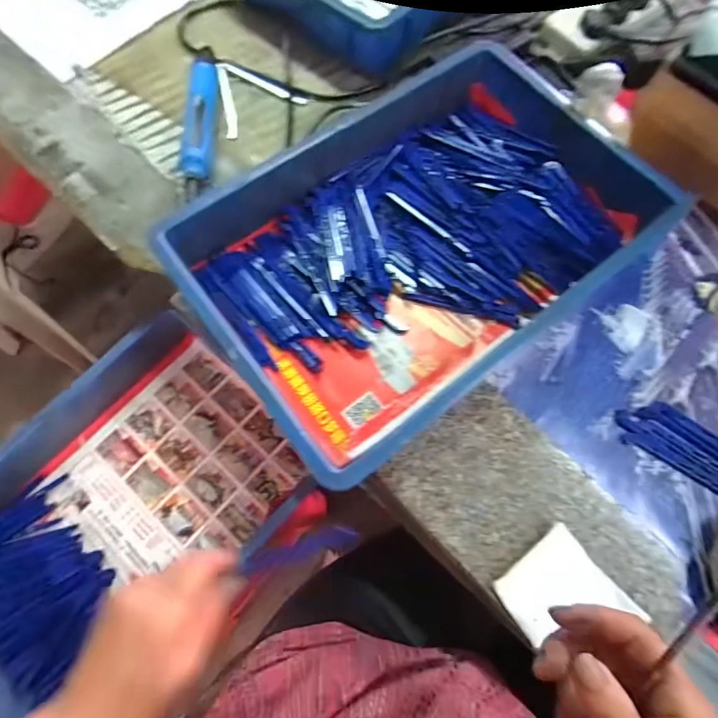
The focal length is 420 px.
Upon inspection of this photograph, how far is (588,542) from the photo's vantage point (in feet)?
1.120

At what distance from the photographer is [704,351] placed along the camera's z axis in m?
0.436

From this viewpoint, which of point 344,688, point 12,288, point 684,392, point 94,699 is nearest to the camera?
point 94,699

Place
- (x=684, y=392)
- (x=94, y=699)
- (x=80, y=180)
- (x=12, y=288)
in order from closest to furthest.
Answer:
(x=94, y=699) → (x=684, y=392) → (x=80, y=180) → (x=12, y=288)

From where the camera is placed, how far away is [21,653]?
462 millimetres

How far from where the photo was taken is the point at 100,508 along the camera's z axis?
52.3 centimetres

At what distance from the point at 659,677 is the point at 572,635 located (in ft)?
0.136

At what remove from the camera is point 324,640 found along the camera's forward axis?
1.340ft

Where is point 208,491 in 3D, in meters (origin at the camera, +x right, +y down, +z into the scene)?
(-0.191, 0.168, 0.532)

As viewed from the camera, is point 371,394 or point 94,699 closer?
point 94,699

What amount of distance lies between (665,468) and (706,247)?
0.266m

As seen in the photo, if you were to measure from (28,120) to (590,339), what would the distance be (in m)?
0.705

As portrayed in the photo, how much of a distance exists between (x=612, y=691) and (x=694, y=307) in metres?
0.391

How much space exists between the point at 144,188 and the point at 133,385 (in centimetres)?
25.5

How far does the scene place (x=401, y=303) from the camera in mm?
440

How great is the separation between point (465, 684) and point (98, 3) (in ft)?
3.111

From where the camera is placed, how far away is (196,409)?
1.838ft

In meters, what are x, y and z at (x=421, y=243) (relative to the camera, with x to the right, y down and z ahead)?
(0.066, -0.121, 0.441)

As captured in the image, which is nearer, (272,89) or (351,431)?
(351,431)

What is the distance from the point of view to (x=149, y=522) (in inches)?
20.53

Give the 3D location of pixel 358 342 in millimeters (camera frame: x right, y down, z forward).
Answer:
(-1, -16, 412)

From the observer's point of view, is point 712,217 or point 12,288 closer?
point 712,217

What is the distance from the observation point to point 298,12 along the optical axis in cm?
51.8
